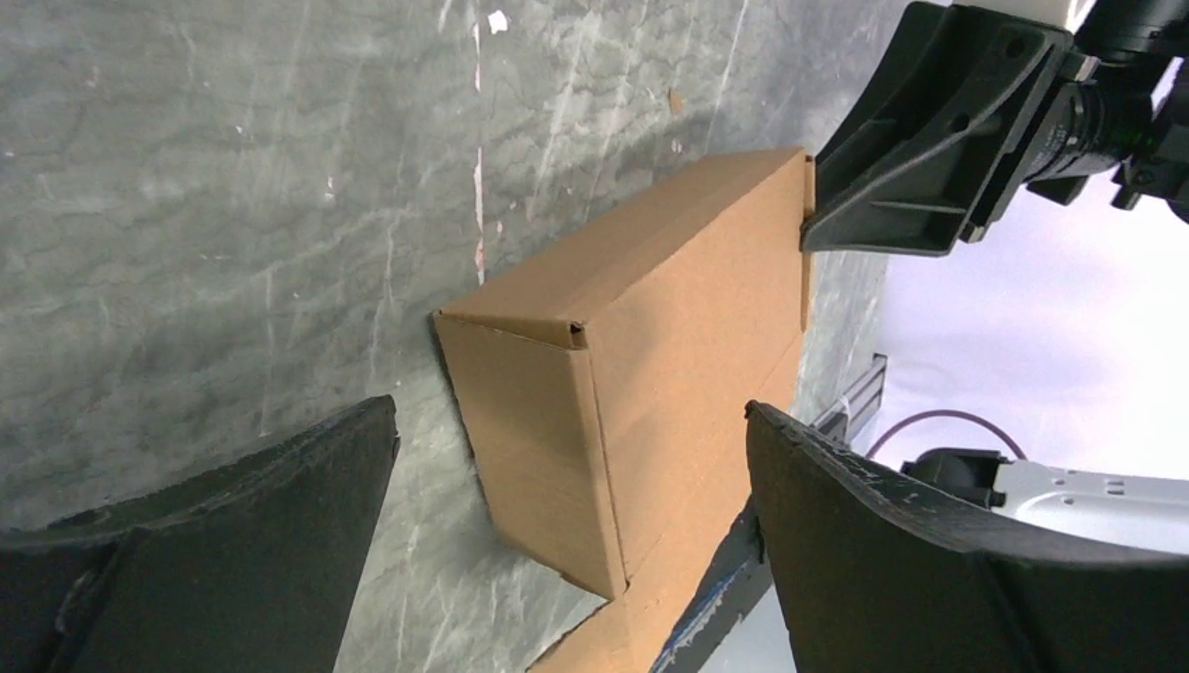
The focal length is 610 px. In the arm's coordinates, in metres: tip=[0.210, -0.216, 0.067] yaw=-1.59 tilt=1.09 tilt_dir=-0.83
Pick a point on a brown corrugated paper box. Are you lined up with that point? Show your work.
Brown corrugated paper box: at (617, 344)
Where the gripper would land if it went straight down: (420, 371)
Error right in the image ≈ 0.018 m
Error up in the image ≈ 0.013 m
Image right, in the arm's axes = (cos(yaw), sin(yaw)) = (cos(-1.59), sin(-1.59)) = (-0.019, -1.000)
Image up, in the arm's axes = (-sin(yaw), cos(yaw)) = (1.000, -0.019)
Move = error right × image right + error up × image up = 0.018 × (-0.019, -1.000) + 0.013 × (1.000, -0.019) = (0.013, -0.018) m
Target = tip + move = (0.210, -0.216) + (0.013, -0.018) = (0.223, -0.234) m
Distance to move = √(0.013² + (-0.018)²) = 0.022 m
Lined up (within 0.02 m)? 0.022 ≥ 0.02, so no
